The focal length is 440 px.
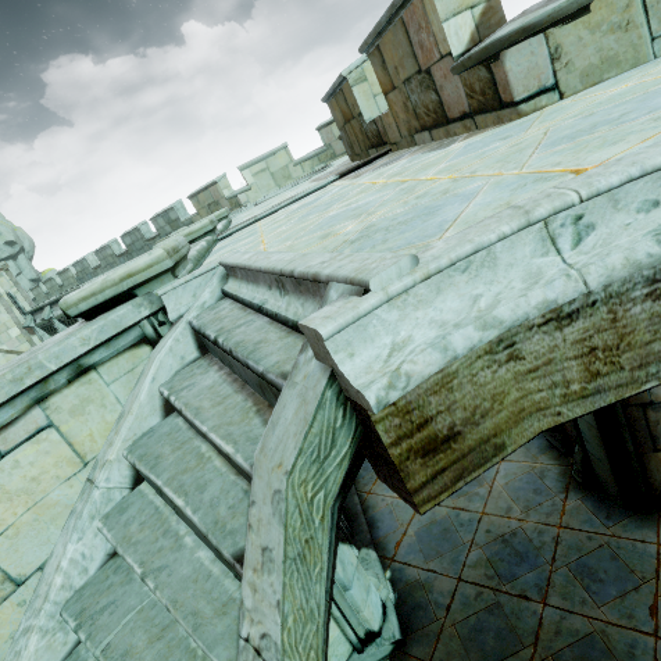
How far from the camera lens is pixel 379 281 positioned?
1.26m

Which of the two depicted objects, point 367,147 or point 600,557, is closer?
point 600,557

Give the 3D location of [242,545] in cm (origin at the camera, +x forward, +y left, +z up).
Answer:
(182, 35, -85)

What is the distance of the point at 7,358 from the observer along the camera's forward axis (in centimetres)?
2731

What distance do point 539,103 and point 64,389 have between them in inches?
169

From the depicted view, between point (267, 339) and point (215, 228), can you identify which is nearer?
point (267, 339)

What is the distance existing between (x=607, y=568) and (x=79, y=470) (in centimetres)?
514

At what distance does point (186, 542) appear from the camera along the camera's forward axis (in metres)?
2.47

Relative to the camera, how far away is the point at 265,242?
3996 mm

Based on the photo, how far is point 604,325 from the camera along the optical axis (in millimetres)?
1319

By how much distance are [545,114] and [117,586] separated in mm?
4292

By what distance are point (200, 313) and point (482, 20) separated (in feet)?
11.8

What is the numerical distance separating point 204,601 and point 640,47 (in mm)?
4387

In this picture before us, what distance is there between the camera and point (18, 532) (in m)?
3.15

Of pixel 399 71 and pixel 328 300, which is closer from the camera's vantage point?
pixel 328 300

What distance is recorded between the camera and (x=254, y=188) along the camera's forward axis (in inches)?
712

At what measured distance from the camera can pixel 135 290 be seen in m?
3.49

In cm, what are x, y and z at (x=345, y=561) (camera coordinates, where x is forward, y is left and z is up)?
(483, -15, -242)

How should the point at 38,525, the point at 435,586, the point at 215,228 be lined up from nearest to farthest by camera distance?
the point at 38,525 → the point at 435,586 → the point at 215,228

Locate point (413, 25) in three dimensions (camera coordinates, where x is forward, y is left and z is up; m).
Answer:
(4.31, -0.83, 3.07)

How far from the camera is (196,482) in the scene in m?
2.37

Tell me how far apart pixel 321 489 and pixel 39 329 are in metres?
32.4

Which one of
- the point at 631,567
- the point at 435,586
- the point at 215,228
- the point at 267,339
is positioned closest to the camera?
the point at 267,339
